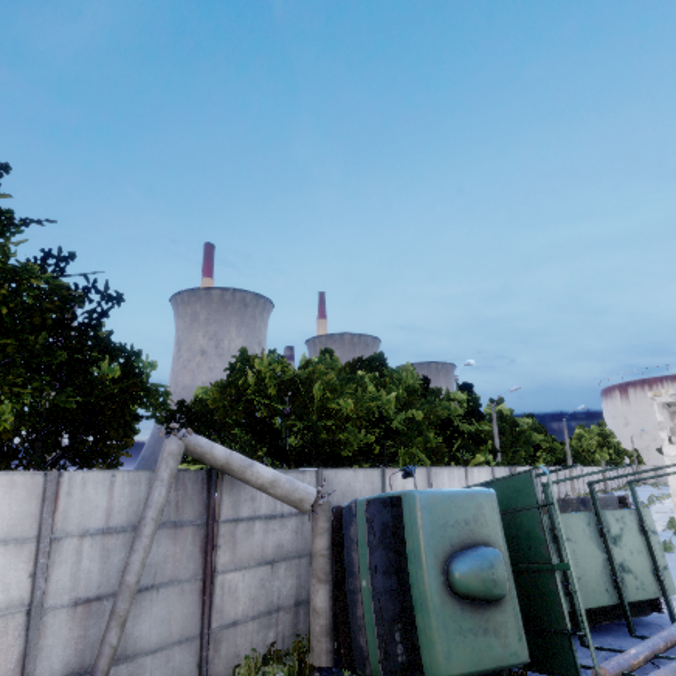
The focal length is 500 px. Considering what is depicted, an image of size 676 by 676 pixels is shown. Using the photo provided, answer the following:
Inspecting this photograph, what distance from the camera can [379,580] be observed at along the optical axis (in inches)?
343

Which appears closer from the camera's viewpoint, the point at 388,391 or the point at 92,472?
the point at 92,472

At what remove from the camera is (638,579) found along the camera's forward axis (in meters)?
11.8

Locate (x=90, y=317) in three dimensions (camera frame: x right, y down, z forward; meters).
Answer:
(-5.23, -0.41, 10.55)

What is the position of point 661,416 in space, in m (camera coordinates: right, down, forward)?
(20.77, 5.13, 31.72)

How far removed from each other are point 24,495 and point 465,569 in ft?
22.2

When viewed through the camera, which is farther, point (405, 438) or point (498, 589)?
point (405, 438)

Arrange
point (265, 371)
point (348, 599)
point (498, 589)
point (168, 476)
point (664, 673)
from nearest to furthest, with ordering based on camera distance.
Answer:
point (664, 673)
point (498, 589)
point (168, 476)
point (348, 599)
point (265, 371)

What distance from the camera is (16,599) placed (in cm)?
687

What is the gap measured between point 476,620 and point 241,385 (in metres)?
9.45

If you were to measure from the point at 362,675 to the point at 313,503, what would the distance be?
2.98 meters

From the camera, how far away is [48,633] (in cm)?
704

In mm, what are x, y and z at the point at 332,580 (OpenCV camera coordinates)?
(-97, 4670, 9499)

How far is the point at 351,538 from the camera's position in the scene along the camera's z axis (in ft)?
30.7

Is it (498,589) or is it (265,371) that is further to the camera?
(265,371)

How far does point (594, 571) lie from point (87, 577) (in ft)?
34.9

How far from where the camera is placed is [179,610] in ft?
28.3

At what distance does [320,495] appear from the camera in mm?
9840

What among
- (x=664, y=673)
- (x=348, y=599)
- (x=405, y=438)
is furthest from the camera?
(x=405, y=438)

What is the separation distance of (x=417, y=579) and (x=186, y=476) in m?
4.45

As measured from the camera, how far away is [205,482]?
949cm

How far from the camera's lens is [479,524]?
8594 millimetres

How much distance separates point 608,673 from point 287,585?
600 centimetres
